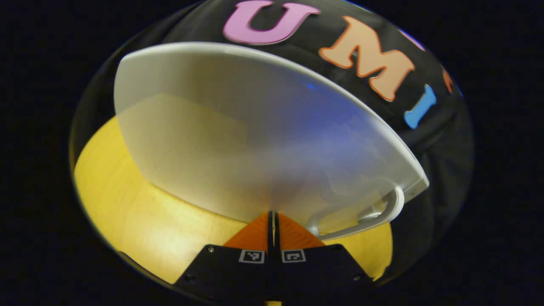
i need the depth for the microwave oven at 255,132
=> around 7.5 cm
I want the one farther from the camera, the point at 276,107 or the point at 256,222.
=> the point at 256,222
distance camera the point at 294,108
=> around 6.3 cm
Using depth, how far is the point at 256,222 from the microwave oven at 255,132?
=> around 9.7 cm
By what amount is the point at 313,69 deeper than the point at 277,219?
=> around 20.5 cm
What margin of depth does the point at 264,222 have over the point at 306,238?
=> around 3.1 cm
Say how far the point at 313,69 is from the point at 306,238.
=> around 46.0 cm
